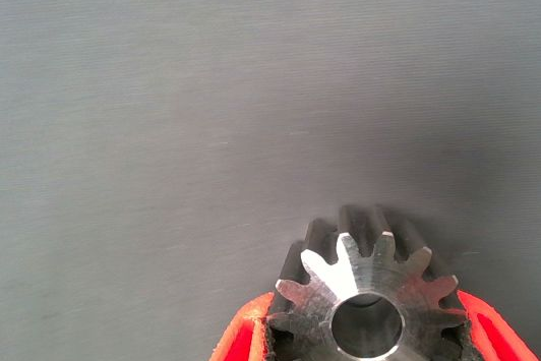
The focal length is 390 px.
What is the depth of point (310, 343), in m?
0.082
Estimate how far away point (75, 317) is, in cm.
11.3
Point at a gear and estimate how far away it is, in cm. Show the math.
Position in the image: (362, 319)
Edges: (279, 279), (444, 342)
Size in the image = √((444 − 279)² + (342 − 279)²) = 177 px
Actual size ≈ 3.7 cm
Depth = focal length × actual size / size in the image = 390 × 3.7 / 177 = 8.2 cm
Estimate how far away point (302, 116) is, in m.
0.099
